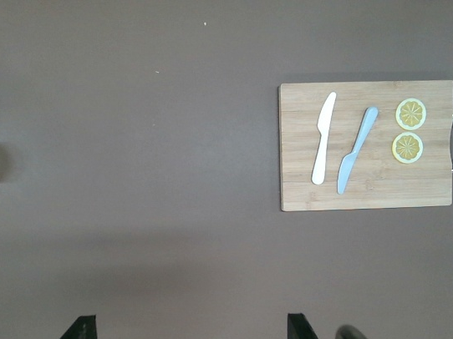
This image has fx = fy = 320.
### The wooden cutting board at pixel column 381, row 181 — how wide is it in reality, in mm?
325 mm

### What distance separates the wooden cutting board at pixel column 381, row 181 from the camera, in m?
0.613 m

